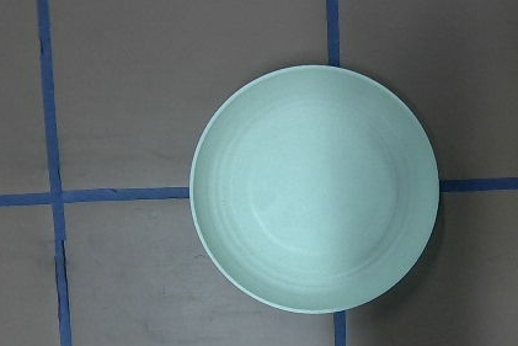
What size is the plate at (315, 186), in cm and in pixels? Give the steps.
Actual size ≈ 20.1 cm
Edge pixels: (190, 189), (439, 189)
Apparent size = 439 - 190 = 249 px
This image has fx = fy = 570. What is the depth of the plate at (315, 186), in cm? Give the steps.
Depth = focal length × actual size / apparent size = 570 × 20.1 / 249 = 46.0 cm
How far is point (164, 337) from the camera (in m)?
0.501
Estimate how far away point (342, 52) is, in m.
0.471
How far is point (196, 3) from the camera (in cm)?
47.3
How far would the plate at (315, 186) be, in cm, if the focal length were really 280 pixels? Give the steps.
Depth = focal length × actual size / apparent size = 280 × 20.1 / 249 = 22.6 cm
